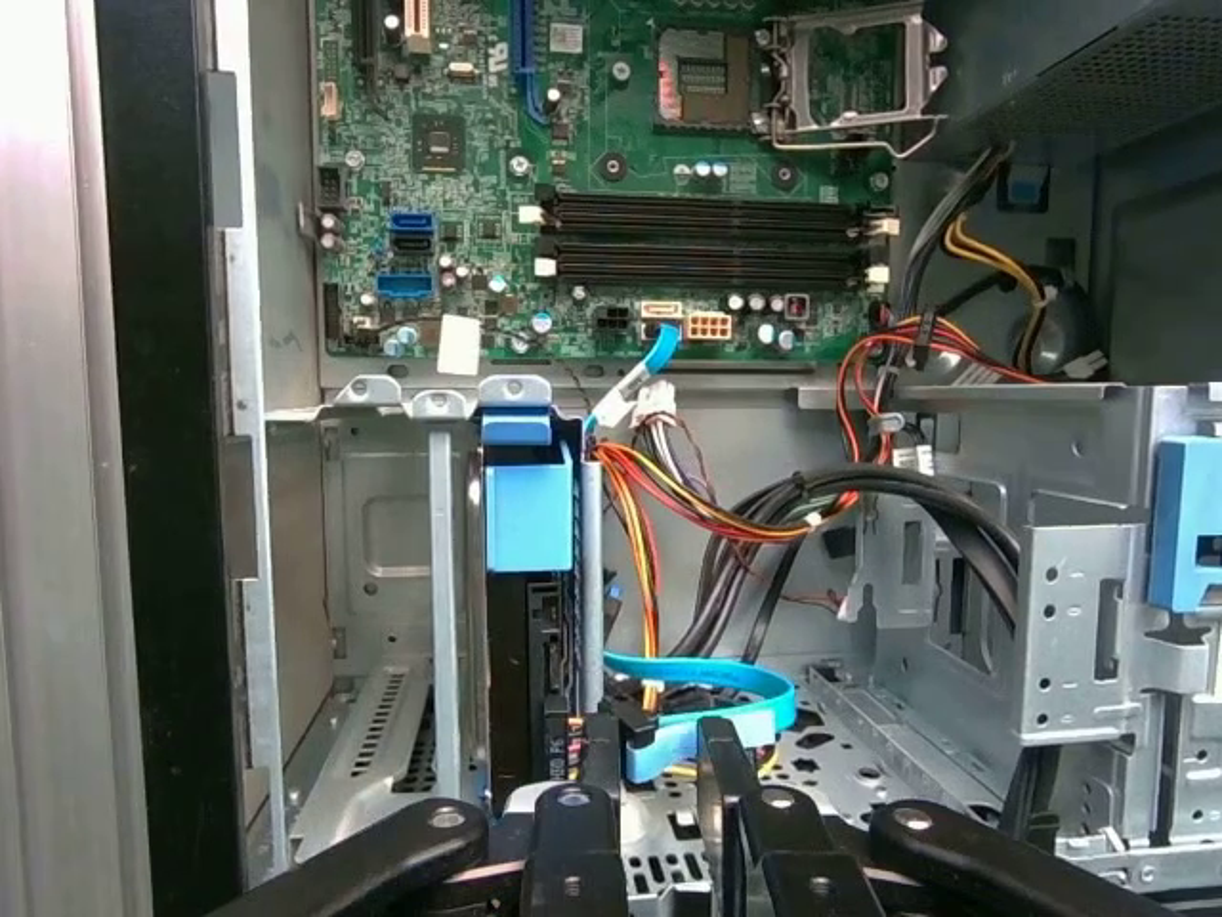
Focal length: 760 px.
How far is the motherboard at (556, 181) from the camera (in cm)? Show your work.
Physical size ≈ 24.3 cm
Opposite edges: (317, 181), (890, 181)
Size in pixels = 890 − 317 = 573 px
Distance from the camera = focal length × physical size / size in pixels = 760 × 24.3 / 573 = 32.2 cm
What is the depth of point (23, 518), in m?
0.320
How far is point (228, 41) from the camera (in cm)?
15.7
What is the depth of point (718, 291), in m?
0.328
